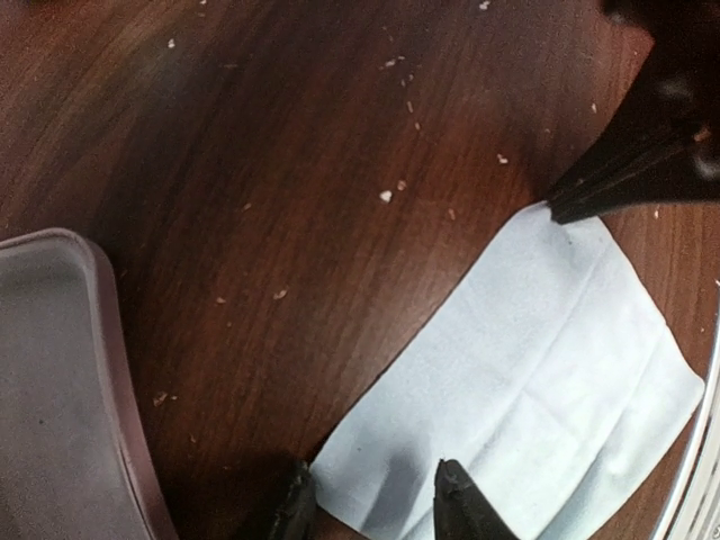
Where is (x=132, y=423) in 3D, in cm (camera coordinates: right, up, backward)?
(-6.1, -3.7, -8.0)

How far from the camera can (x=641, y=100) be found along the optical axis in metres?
0.07

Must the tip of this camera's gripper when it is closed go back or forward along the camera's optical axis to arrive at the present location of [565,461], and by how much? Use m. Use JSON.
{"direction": "forward", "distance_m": 0.020}

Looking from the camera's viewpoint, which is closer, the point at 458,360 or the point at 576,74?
the point at 458,360

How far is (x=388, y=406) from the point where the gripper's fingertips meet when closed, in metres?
0.02

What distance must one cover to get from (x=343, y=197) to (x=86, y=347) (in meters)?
0.09

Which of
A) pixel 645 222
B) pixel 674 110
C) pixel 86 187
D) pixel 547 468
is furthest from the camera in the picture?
pixel 645 222

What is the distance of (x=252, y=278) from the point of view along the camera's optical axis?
0.10m

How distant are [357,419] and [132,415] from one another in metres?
0.06

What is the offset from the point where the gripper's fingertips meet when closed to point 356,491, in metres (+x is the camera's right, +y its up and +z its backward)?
(-0.005, -0.007, -0.005)

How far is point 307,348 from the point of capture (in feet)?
0.33

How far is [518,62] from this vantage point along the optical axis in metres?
0.13

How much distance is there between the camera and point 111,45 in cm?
9.3

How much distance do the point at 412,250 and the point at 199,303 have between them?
0.201 ft

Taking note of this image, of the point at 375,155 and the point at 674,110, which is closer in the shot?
the point at 674,110

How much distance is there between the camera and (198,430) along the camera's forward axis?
0.09 meters

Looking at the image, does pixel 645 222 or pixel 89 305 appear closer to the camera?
pixel 89 305

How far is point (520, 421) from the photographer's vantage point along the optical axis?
111 millimetres

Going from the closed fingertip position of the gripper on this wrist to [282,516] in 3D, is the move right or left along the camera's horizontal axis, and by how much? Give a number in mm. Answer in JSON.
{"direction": "left", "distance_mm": 18}

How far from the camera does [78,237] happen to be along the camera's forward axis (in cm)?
7.5

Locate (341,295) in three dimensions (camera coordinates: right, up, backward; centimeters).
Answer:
(-0.8, -0.4, -10.3)

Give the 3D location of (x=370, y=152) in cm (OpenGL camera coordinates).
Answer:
(0.0, 3.8, -10.9)

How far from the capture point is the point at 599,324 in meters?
0.12

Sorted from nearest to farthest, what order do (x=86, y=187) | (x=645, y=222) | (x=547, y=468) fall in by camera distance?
(x=86, y=187) < (x=547, y=468) < (x=645, y=222)

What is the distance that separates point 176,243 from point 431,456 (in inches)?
3.74

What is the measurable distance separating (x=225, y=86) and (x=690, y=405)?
0.24 meters
